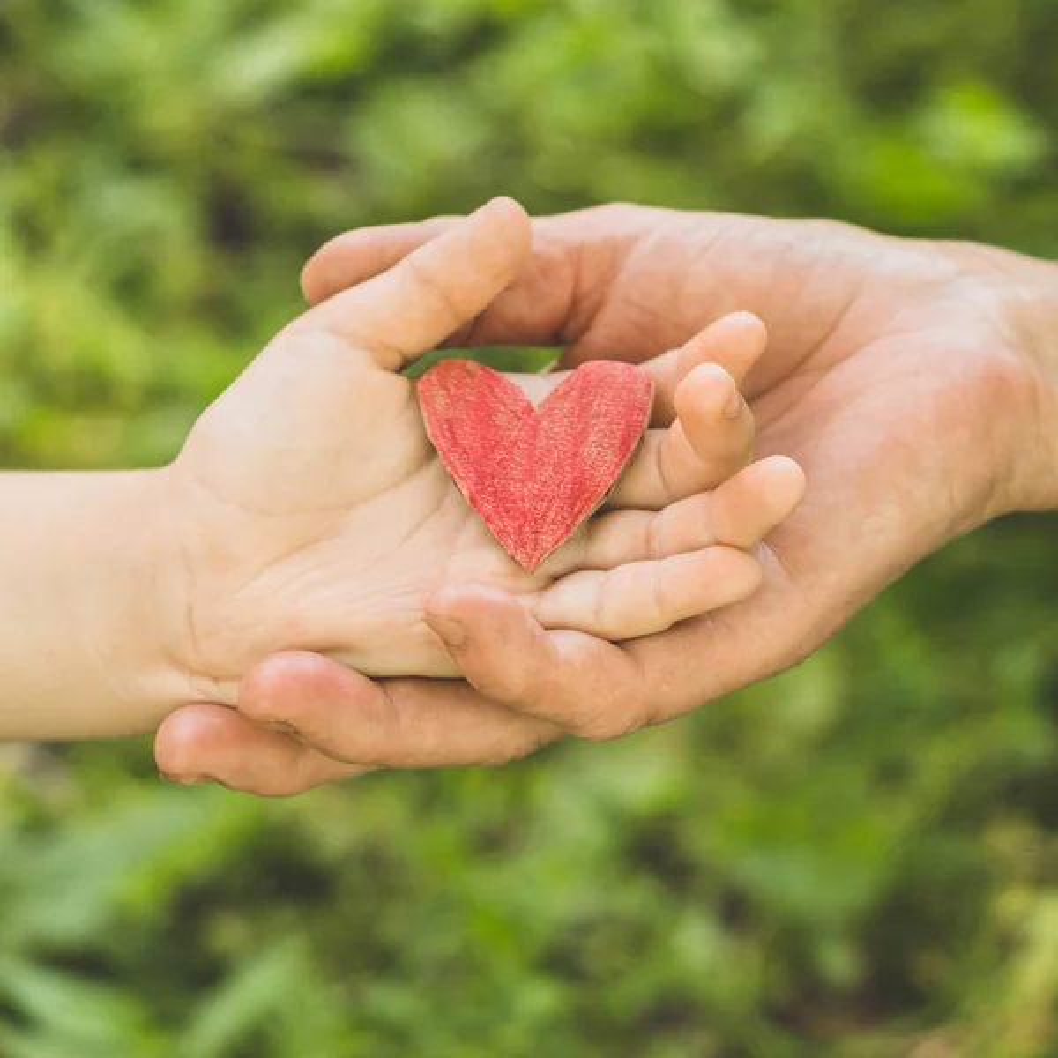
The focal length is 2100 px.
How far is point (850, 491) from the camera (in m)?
0.415
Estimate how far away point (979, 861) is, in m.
0.540
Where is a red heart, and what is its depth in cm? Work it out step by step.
Position in the image: (535, 447)
Edge pixels: (434, 447), (637, 443)
Size in pixels = √((637 - 434)² + (447 - 443)²) = 203 px
Actual size ≈ 3.9 cm
Depth = focal length · actual size / size in pixels = 2100 · 3.9 / 203 = 40.3 cm
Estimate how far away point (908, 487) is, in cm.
41.8
